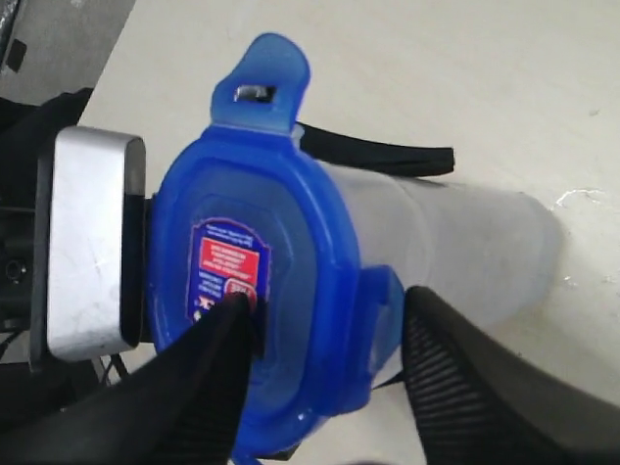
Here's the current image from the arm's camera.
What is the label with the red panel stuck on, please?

The blue lid

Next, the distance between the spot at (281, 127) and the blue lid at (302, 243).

About 2.7 cm, straight-line.

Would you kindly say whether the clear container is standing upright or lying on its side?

The clear container is lying on its side.

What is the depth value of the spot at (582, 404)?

Estimated at 6.8 cm.

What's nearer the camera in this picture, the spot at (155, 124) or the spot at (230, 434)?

The spot at (230, 434), I think.

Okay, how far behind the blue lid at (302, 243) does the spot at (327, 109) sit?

Roughly 23.1 cm.

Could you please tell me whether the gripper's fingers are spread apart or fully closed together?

Open, with fingers apart

